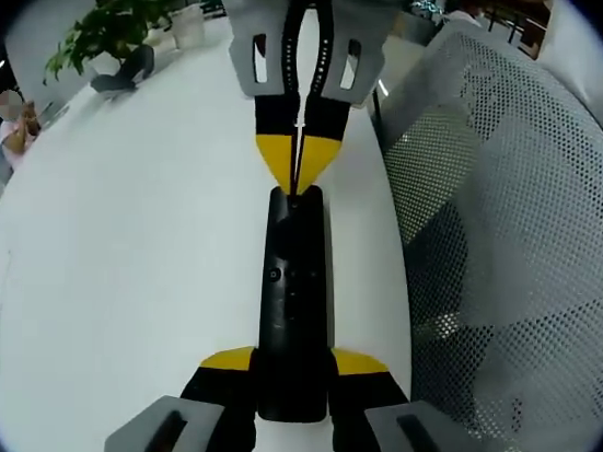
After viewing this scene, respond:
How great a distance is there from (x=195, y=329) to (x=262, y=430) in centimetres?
8.1

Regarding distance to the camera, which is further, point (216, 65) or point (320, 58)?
point (216, 65)

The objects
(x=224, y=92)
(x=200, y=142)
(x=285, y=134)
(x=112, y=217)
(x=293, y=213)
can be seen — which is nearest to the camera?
(x=285, y=134)

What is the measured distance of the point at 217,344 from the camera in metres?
0.129

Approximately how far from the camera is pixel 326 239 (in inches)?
6.53

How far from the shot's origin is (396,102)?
217 millimetres

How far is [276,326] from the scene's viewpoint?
0.385 ft

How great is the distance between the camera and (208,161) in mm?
207

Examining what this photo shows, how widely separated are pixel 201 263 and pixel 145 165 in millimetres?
150

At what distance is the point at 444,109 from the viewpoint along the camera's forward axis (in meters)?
0.163

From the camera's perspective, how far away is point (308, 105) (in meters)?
0.116

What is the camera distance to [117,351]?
0.117 metres

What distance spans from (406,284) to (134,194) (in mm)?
261

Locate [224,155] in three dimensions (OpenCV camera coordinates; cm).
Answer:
(-7.4, -6.9, 21.0)

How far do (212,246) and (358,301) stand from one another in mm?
111

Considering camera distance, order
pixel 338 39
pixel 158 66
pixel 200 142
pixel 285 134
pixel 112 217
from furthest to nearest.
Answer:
pixel 158 66, pixel 200 142, pixel 112 217, pixel 285 134, pixel 338 39

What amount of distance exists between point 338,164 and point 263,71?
0.792 feet

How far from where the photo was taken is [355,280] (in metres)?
0.150

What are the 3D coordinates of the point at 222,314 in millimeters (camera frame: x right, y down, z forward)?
(-52, 58, 139)

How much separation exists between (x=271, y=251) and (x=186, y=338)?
86 millimetres

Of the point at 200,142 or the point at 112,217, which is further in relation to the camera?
the point at 200,142

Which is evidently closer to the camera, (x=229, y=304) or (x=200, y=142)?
(x=229, y=304)

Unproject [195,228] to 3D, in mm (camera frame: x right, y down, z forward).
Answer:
(-84, 1, 171)
